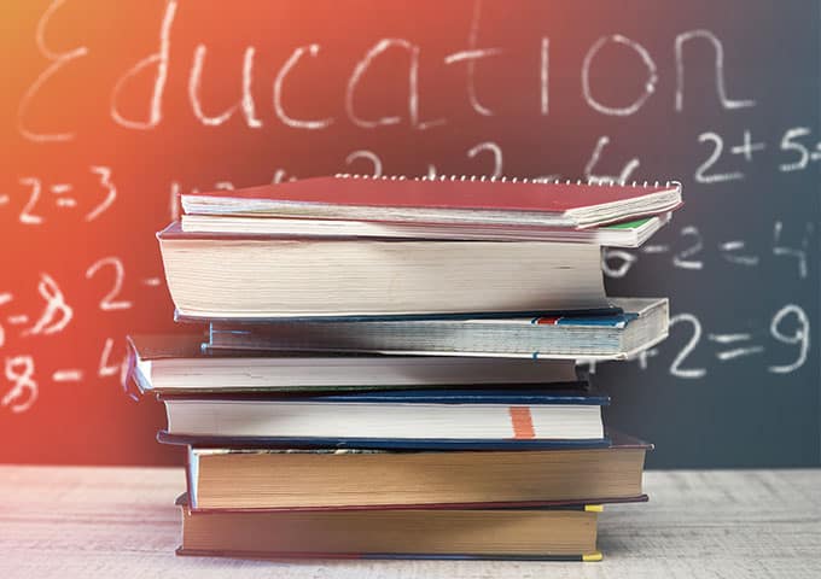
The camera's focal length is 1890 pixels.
I need to know which is nearer the camera, the brown book at x=413, y=478 or the spot at pixel x=175, y=477.
a. the brown book at x=413, y=478
b. the spot at pixel x=175, y=477
a.
Okay, the blue book at x=464, y=334 versus the spot at pixel x=36, y=161: which one's closer to the camera?
a. the spot at pixel x=36, y=161
b. the blue book at x=464, y=334
b.
If you stretched a string from the blue book at x=464, y=334 straight to the red book cover at x=448, y=193, how long would it be?
a. 3.0 inches
b. 5.5 inches
a.
Can you tell if the red book cover at x=448, y=193 is closer to the camera than the spot at pixel x=680, y=452?
a. No
b. Yes
b.
The spot at pixel x=680, y=452 is how far from the brown book at x=413, y=478?
a. 9.5 inches
b. 38.1 inches
c. 19.0 inches
a.
depth from camera for the spot at pixel x=619, y=474
a. 34.4 inches
b. 57.3 inches
c. 95.4 inches
d. 20.7 inches
a.
